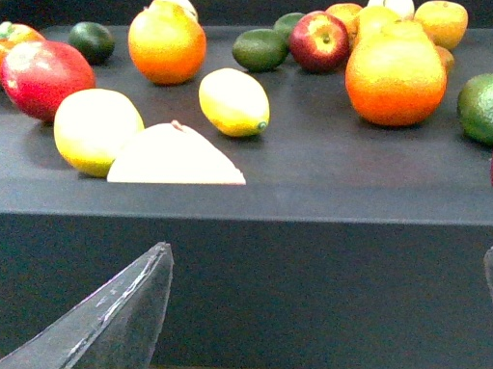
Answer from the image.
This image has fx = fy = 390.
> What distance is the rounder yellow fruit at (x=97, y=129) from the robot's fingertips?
roughly 24.4 cm
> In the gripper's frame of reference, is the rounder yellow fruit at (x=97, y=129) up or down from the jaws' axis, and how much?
It's 4.4 cm down.
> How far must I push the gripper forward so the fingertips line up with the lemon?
Close to 25.2 cm.
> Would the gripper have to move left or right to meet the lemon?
I'm going with left.
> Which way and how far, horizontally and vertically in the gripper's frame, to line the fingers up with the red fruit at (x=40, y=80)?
It's 25.0 cm left and 3.5 cm down in the gripper's frame.
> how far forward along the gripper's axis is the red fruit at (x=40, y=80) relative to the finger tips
27.9 cm in the pointing direction.
